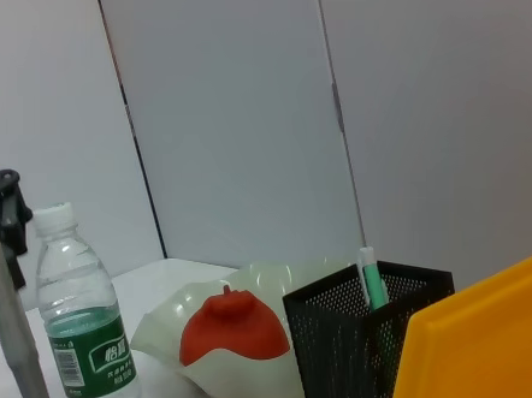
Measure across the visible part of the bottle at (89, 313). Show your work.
Real size ≈ 5.7 cm
Opposite edges: (45, 327), (118, 305)
Size in the image = √((118 − 45)² + (327 − 305)²) = 76 px
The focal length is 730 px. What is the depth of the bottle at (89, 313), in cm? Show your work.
Depth = focal length × real size ÷ size in the image = 730 × 5.7 ÷ 76 = 54.8 cm
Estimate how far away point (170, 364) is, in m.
0.570
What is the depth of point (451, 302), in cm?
34.9
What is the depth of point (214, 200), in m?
0.916
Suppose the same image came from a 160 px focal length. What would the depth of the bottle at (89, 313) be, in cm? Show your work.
Depth = focal length × real size ÷ size in the image = 160 × 5.7 ÷ 76 = 12.0 cm
